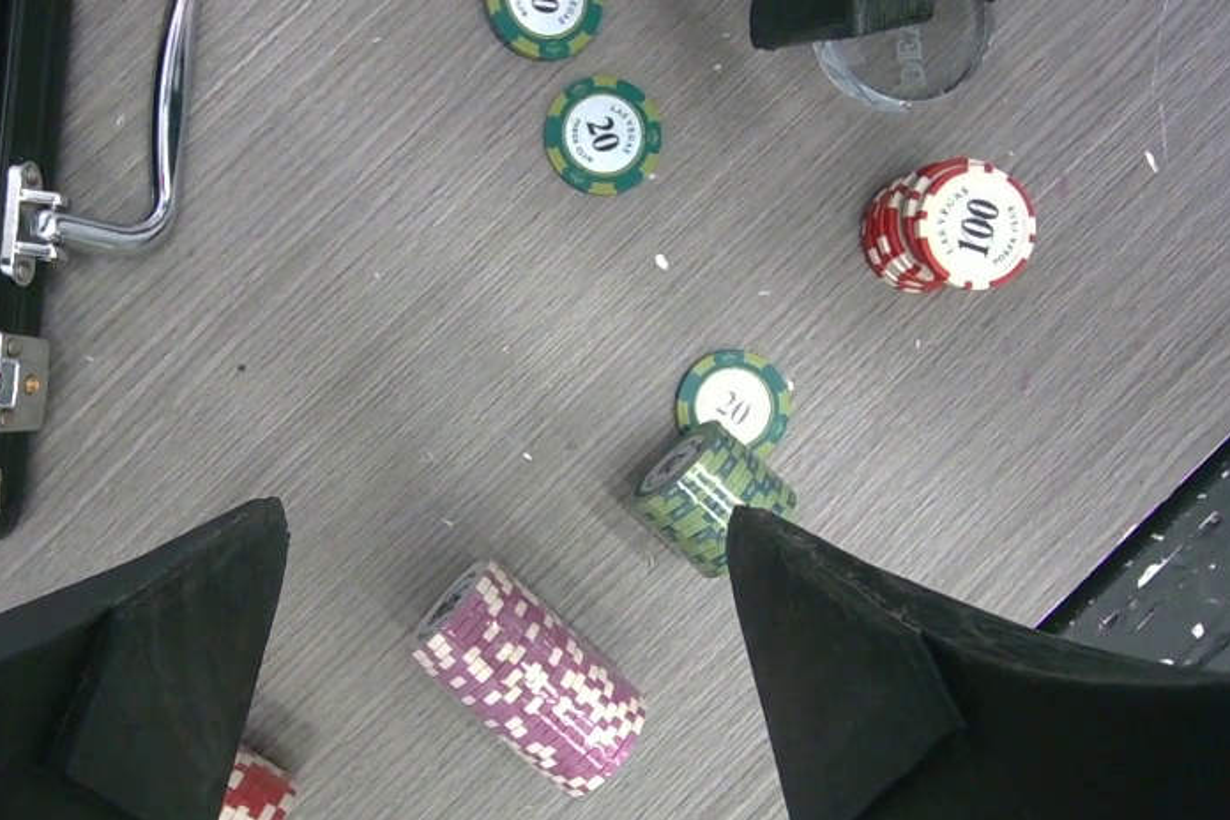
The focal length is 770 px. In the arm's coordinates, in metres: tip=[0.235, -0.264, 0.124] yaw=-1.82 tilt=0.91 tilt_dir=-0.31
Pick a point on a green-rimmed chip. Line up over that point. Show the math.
Green-rimmed chip: at (603, 128)
Going straight down, the gripper lands at: (483, 491)
Offset right in the image: about 0.039 m
Offset up in the image: about 0.122 m
Image right, in the arm's axes = (cos(yaw), sin(yaw)) = (cos(-1.82), sin(-1.82)) = (-0.247, -0.969)
Image up, in the arm's axes = (-sin(yaw), cos(yaw)) = (0.969, -0.247)
Move = offset right * image right + offset up * image up = 0.039 * (-0.247, -0.969) + 0.122 * (0.969, -0.247) = (0.109, -0.068) m
New position = tip + move = (0.235, -0.264) + (0.109, -0.068) = (0.344, -0.332) m
Length of the move = sqrt(0.109^2 + (-0.068)^2) = 0.128 m
Lined up to begin with (within 0.02 m)? 0.128 >= 0.02, so no
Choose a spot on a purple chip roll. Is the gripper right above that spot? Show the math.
Purple chip roll: at (531, 679)
Going straight down, the gripper lands at: (483, 491)
Offset right in the image: about 0.012 m
Offset up in the image: about -0.053 m
Image right, in the arm's axes = (cos(yaw), sin(yaw)) = (cos(-1.82), sin(-1.82)) = (-0.247, -0.969)
Image up, in the arm's axes = (-sin(yaw), cos(yaw)) = (0.969, -0.247)
Move = offset right * image right + offset up * image up = 0.012 * (-0.247, -0.969) + (-0.053) * (0.969, -0.247) = (-0.054, 0.001) m
New position = tip + move = (0.235, -0.264) + (-0.054, 0.001) = (0.181, -0.263) m
Length of the move = sqrt((-0.054)^2 + 0.001^2) = 0.054 m
Lined up (within 0.02 m)? 0.054 >= 0.02, so no
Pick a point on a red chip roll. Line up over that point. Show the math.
Red chip roll: at (260, 790)
Going straight down, the gripper lands at: (483, 491)
Offset right in the image: about -0.068 m
Offset up in the image: about -0.087 m
Image right, in the arm's axes = (cos(yaw), sin(yaw)) = (cos(-1.82), sin(-1.82)) = (-0.247, -0.969)
Image up, in the arm's axes = (-sin(yaw), cos(yaw)) = (0.969, -0.247)
Move = offset right * image right + offset up * image up = -0.068 * (-0.247, -0.969) + (-0.087) * (0.969, -0.247) = (-0.068, 0.087) m
New position = tip + move = (0.235, -0.264) + (-0.068, 0.087) = (0.167, -0.177) m
Length of the move = sqrt((-0.068)^2 + 0.087^2) = 0.110 m
Lined up to begin with (within 0.02 m)? 0.110 >= 0.02, so no
